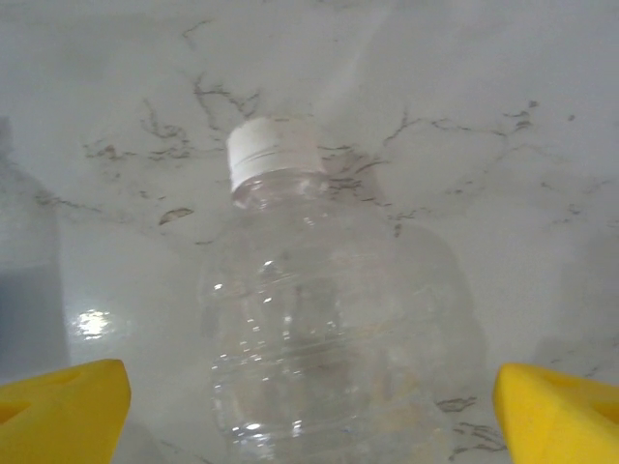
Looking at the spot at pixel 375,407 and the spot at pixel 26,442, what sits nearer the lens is the spot at pixel 26,442.
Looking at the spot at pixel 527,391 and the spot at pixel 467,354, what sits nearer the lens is the spot at pixel 527,391.
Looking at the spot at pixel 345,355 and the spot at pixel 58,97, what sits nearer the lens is the spot at pixel 345,355.
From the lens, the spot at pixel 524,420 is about 0.082 m away.
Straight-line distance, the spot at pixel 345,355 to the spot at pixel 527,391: 0.069 m.
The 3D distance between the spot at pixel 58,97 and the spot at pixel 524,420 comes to 0.211 m.
